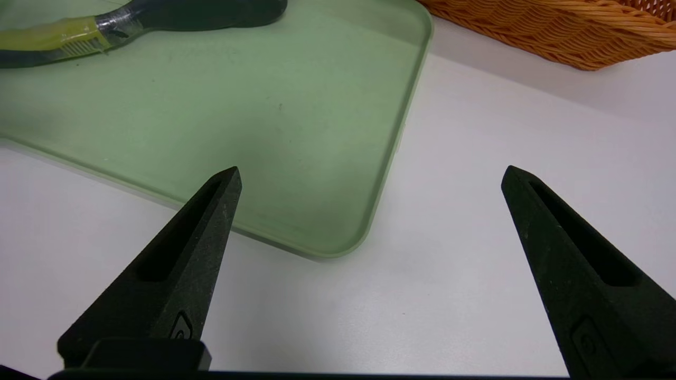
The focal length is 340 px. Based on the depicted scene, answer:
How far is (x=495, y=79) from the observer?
33.4 centimetres

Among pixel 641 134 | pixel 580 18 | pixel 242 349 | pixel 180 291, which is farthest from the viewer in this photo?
pixel 641 134

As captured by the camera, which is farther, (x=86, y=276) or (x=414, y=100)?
(x=414, y=100)

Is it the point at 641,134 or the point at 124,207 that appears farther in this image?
the point at 641,134

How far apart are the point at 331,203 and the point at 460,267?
0.384 feet

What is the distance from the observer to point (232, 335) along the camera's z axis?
0.828 ft

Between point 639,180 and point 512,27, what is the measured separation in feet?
0.609

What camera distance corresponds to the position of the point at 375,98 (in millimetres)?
317

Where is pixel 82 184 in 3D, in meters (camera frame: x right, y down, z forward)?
(-0.209, -0.006, 0.275)

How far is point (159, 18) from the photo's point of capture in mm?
300

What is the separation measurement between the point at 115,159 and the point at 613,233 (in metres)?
0.430

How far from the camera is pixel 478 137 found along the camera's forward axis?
31.4 cm

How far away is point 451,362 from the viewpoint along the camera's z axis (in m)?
0.258

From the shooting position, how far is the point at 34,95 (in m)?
0.290

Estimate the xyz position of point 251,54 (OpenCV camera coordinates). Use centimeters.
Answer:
(-8.4, -12.9, 31.9)

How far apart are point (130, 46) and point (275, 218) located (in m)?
0.212

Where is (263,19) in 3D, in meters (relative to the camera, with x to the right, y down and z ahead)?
(-0.073, -0.163, 0.320)

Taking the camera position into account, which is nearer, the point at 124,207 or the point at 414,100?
the point at 124,207

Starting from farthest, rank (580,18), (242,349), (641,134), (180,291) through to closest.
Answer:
(641,134) → (580,18) → (242,349) → (180,291)

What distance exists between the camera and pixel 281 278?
0.266 metres

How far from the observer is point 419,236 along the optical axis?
0.284 metres

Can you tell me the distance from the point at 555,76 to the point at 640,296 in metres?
0.344

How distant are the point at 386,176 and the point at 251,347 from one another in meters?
0.171
